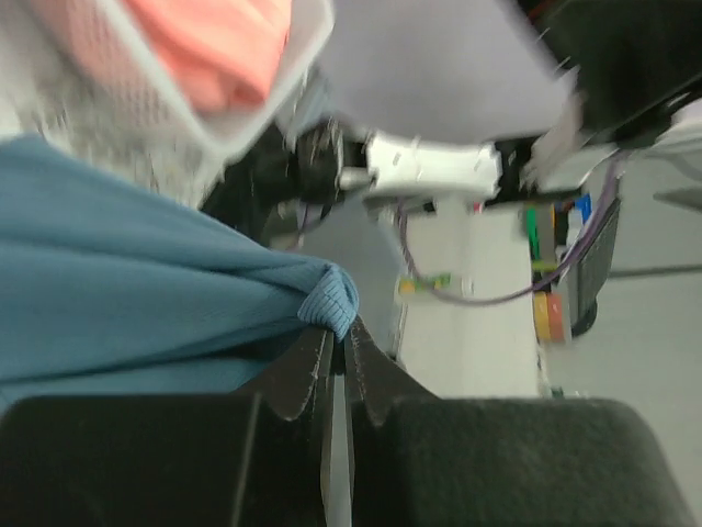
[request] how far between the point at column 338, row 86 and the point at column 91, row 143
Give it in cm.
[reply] Close to 48 centimeters.
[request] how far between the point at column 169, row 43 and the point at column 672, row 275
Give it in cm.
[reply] Close to 306 centimeters.
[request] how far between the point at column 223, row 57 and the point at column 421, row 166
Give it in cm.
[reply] Close to 25 centimeters.
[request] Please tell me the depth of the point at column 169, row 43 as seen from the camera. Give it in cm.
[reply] 32 centimeters, roughly.
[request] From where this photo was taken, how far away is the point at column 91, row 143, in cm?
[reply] The depth is 34 centimeters.
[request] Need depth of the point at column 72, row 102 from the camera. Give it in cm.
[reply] Close to 33 centimeters.
